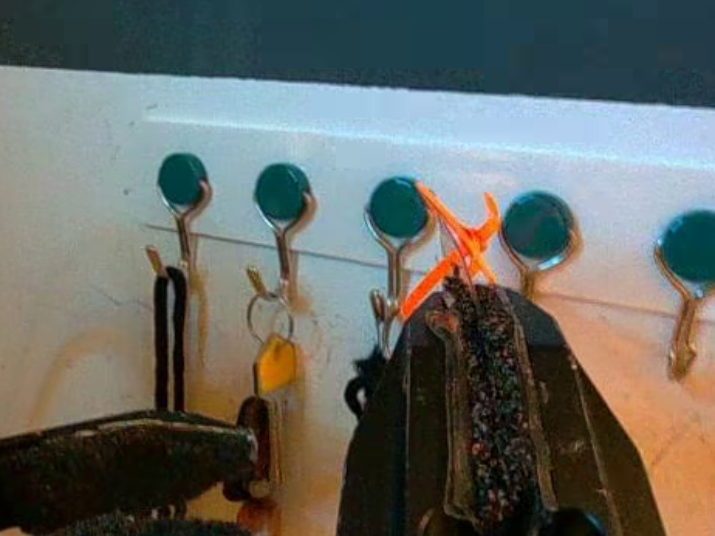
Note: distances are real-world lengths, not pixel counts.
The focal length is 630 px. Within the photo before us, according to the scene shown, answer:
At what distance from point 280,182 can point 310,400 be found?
68 mm

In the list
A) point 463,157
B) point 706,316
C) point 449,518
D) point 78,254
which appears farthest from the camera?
point 78,254

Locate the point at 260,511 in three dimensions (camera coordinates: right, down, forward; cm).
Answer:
(-3.0, 7.7, 20.7)

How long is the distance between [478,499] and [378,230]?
0.116 metres

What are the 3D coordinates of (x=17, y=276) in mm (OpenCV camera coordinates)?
(-129, 3, 251)

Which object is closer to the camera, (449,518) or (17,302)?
(449,518)

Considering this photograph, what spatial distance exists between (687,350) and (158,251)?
0.166 m

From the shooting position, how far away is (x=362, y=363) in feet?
0.612

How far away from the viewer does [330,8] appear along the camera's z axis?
0.588 ft

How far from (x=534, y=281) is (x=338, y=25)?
92 mm

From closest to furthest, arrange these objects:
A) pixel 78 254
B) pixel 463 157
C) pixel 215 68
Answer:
pixel 463 157, pixel 215 68, pixel 78 254

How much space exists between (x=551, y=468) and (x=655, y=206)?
9.7 centimetres

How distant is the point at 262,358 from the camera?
19.3cm

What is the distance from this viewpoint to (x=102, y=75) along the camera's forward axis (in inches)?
8.84

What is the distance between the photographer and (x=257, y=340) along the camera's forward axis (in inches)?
8.06

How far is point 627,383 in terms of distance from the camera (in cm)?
15.1

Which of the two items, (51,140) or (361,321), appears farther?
(51,140)

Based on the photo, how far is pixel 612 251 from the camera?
0.493 ft

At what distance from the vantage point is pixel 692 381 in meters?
0.144

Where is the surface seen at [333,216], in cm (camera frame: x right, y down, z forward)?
(-0.7, -1.5, 18.6)

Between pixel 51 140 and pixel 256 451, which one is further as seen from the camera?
pixel 51 140

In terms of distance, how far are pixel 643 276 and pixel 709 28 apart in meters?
0.059

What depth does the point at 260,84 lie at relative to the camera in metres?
0.194
